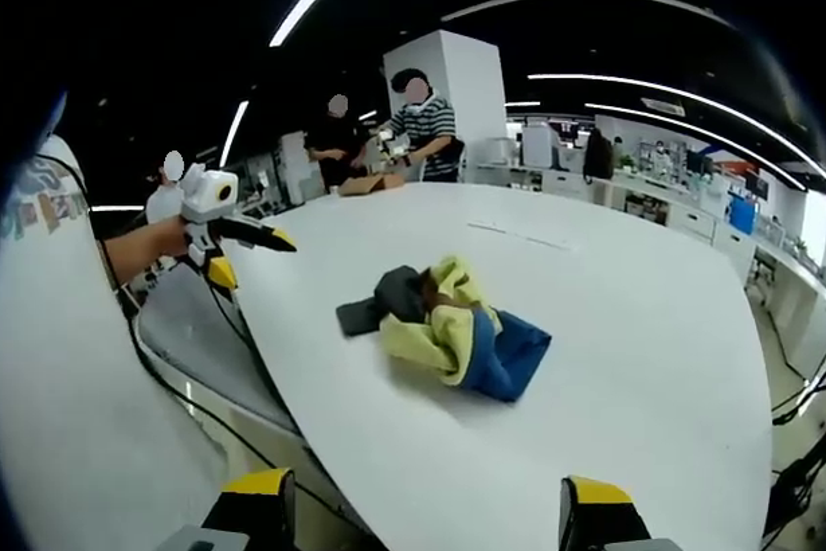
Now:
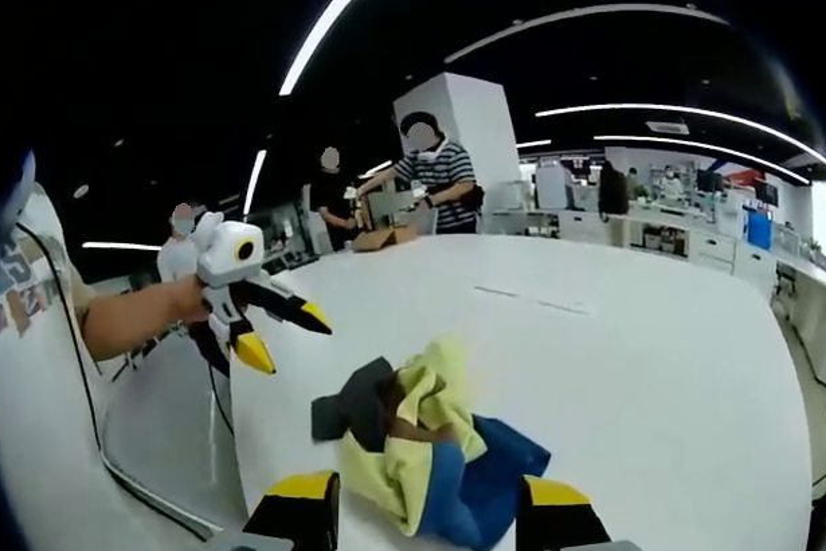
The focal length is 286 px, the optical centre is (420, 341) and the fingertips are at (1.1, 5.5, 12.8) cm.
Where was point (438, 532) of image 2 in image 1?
[474, 386]
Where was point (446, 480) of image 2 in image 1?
[485, 339]
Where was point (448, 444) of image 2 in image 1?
[482, 313]
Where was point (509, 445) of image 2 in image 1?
[519, 327]
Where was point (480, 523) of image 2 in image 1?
[510, 377]
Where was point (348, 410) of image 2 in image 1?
[385, 299]
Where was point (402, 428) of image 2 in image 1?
[443, 300]
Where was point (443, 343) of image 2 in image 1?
[457, 256]
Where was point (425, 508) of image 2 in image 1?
[470, 360]
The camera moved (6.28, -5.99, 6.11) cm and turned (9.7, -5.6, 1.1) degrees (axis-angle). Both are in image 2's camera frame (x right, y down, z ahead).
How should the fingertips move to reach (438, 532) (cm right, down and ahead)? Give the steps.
Same point in image 1: (474, 386)
Lens distortion: too large to triangulate
Estimated depth ~ 17.1 cm
Right of the camera ~ 1.3 cm
Down from the camera ~ 13.7 cm
From the fingertips = (right, down, depth) - fingertips = (1.3, 13.7, 17.1) - (1.1, 5.5, 12.8) = (0.2, 8.2, 4.3) cm
Is that point where the fingertips would close? no
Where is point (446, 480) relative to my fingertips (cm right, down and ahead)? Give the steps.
Same point in image 1: (485, 339)
Lens distortion: too large to triangulate
Estimated depth ~ 17.9 cm
Right of the camera ~ 1.8 cm
Down from the camera ~ 9.5 cm
From the fingertips = (right, down, depth) - fingertips = (1.8, 9.5, 17.9) - (1.1, 5.5, 12.8) = (0.7, 4.0, 5.1) cm
Is that point where the fingertips would close? no
